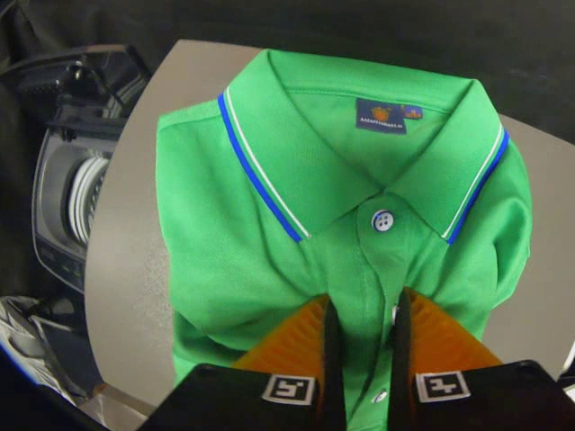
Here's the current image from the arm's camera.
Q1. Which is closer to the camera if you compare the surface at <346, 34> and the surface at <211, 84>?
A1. The surface at <211, 84>.

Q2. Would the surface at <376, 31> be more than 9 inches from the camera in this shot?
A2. Yes.

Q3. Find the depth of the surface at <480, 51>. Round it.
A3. Around 17 inches.

